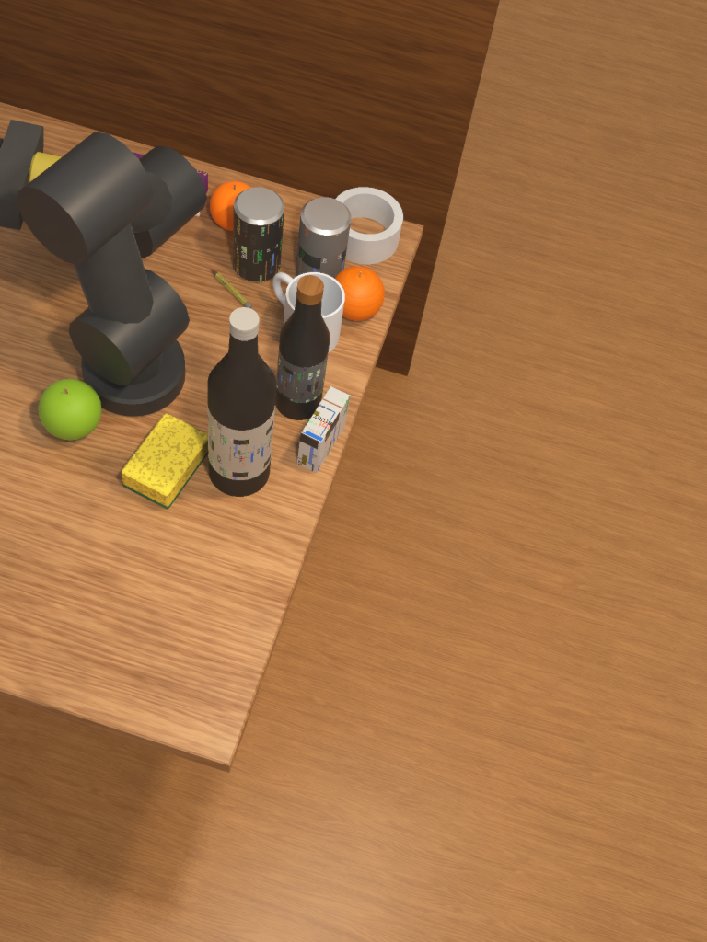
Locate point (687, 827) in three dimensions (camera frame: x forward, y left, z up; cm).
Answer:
(198.9, -57.2, -61.2)

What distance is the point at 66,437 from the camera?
1402 millimetres

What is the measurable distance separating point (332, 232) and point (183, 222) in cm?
19.1

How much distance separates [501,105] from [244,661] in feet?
6.516

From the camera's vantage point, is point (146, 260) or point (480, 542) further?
point (480, 542)

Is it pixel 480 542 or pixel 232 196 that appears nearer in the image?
pixel 232 196

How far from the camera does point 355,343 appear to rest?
5.105 feet

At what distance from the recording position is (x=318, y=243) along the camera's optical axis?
1507mm

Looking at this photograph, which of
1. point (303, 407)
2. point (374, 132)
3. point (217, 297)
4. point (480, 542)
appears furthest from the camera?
point (480, 542)

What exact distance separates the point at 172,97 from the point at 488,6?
59.0 centimetres

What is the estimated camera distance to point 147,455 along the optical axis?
4.569ft

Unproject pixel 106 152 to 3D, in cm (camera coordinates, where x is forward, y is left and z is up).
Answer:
(122.8, 26.2, 33.8)

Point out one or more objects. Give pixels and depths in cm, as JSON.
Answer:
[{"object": "box", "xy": [323, 429], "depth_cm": 139.5}, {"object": "can", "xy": [258, 234], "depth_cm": 150.5}]

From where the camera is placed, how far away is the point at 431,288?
8.359 ft

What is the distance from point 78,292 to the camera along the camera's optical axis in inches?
61.14

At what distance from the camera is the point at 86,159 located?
122.0cm

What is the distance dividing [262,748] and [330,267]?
874mm

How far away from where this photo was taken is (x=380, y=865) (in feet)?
6.249
